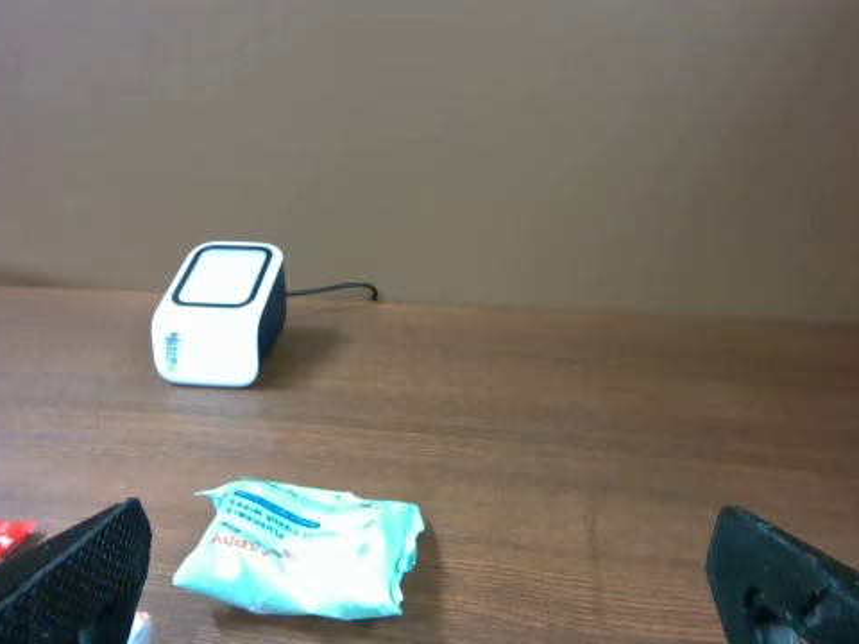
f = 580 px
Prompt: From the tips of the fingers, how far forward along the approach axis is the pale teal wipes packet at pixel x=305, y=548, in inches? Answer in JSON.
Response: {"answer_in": 5.6}

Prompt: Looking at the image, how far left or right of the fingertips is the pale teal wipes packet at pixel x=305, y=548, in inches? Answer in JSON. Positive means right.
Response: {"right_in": -2.5}

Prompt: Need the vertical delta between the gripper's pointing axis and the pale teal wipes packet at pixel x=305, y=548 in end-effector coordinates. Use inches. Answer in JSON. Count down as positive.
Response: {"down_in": 6.0}

